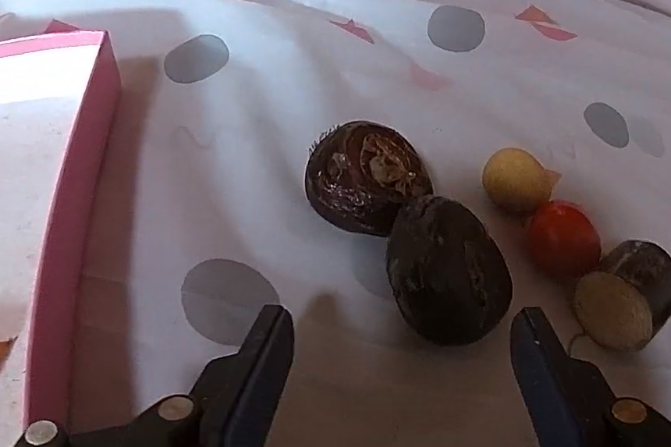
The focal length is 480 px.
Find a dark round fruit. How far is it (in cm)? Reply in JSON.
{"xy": [449, 276], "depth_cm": 13.4}
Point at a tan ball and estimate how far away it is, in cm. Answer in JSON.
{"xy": [514, 177], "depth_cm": 18.3}
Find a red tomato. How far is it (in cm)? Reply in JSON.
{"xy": [562, 241], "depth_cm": 16.7}
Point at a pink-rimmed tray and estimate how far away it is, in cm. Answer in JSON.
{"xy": [20, 125], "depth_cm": 15.7}
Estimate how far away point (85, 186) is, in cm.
13.9
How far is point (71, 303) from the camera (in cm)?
11.9
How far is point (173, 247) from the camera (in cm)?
14.4
